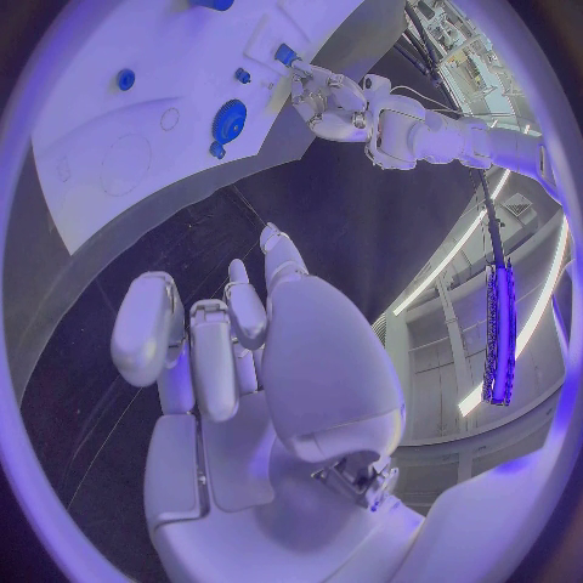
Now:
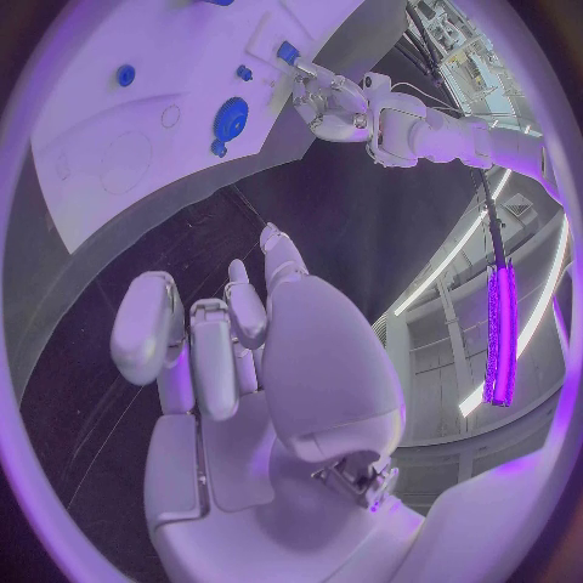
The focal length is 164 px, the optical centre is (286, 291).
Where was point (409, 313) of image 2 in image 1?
[409, 313]
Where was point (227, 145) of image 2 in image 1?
[226, 146]
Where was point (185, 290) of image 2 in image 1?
[184, 291]
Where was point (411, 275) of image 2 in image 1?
[410, 275]
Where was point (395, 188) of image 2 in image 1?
[394, 188]
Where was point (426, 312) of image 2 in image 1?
[426, 312]
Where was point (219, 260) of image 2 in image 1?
[218, 260]
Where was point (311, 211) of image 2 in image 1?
[310, 212]
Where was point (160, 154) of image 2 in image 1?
[160, 156]
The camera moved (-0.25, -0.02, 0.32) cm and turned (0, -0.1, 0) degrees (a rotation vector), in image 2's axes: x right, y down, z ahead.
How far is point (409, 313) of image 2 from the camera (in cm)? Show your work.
In image 1: (409, 313)
Lens distortion: too large to triangulate
Estimated depth ≈ 250.9 cm
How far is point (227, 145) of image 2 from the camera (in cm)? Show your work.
In image 1: (226, 146)
Lens distortion: too large to triangulate
Estimated depth ≈ 24.2 cm
